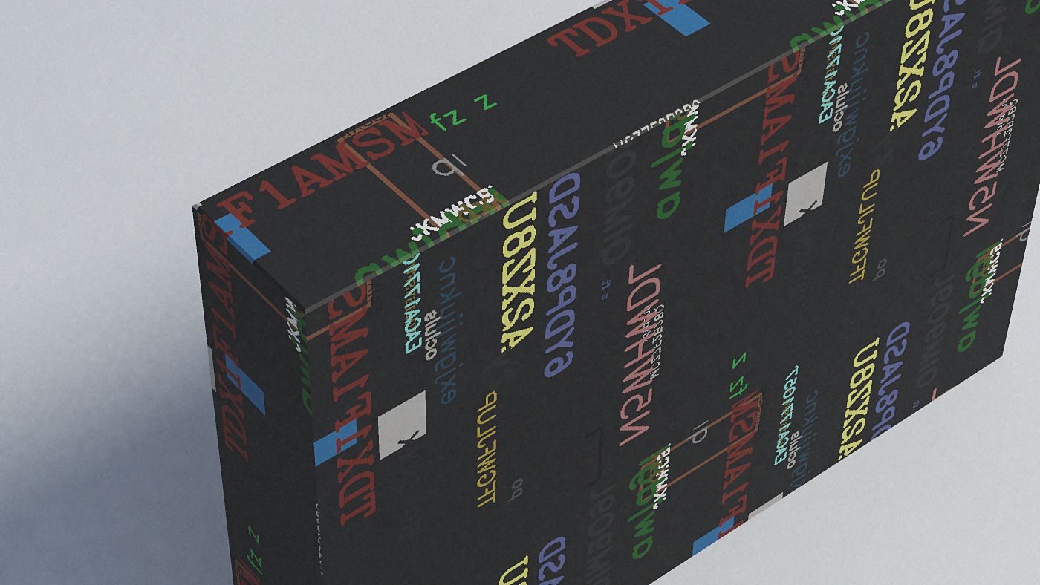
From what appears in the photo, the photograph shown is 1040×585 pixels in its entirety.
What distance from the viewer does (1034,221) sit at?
0.902m

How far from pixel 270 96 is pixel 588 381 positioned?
0.303m

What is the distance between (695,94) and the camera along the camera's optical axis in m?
0.643

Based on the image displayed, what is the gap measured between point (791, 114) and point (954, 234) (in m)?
0.125

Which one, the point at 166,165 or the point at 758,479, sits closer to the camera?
the point at 758,479

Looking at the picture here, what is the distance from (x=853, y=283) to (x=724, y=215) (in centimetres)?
8.6

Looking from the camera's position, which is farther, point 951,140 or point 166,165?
point 166,165

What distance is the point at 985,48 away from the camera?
0.722m

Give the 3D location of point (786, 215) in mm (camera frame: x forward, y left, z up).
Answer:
(703, -76, 22)

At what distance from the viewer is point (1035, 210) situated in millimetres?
906

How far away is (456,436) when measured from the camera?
2.156 feet

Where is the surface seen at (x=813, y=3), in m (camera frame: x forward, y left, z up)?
(0.671, -0.080, 0.079)

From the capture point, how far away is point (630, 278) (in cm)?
66.8

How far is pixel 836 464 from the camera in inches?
32.13

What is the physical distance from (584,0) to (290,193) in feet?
1.305

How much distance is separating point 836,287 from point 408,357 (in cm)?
17.6

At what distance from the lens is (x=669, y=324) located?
696 mm

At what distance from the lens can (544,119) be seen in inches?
25.00

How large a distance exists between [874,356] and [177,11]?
1.127 ft

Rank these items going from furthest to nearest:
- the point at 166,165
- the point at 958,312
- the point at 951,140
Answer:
the point at 166,165
the point at 958,312
the point at 951,140

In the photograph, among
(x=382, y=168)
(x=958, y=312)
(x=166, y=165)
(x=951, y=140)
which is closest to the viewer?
(x=382, y=168)

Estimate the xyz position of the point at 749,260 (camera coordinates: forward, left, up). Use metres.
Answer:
(0.704, -0.066, 0.009)

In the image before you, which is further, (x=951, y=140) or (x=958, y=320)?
(x=958, y=320)
